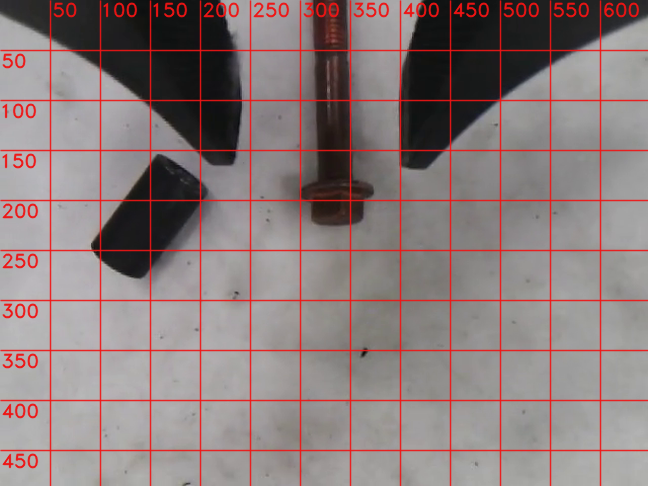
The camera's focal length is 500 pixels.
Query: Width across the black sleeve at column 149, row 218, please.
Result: From the image, the width of the black sleeve at column 149, row 218 is estimated at 0.7 in.
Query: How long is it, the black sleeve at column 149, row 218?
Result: Taking its longest dimension, the black sleeve at column 149, row 218 measures about 1.4 in.
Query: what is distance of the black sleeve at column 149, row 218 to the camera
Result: The picture puts the black sleeve at column 149, row 218 at a depth of 5.6 in.
